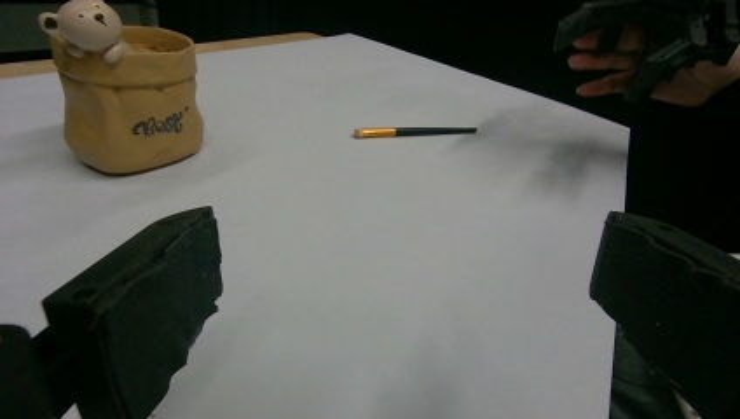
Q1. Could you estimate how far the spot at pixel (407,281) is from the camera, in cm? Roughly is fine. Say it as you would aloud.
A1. twenty-two centimetres

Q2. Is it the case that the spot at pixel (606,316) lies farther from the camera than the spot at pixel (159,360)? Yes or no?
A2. yes

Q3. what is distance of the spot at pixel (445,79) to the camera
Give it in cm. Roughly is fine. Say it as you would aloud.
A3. fifty-eight centimetres

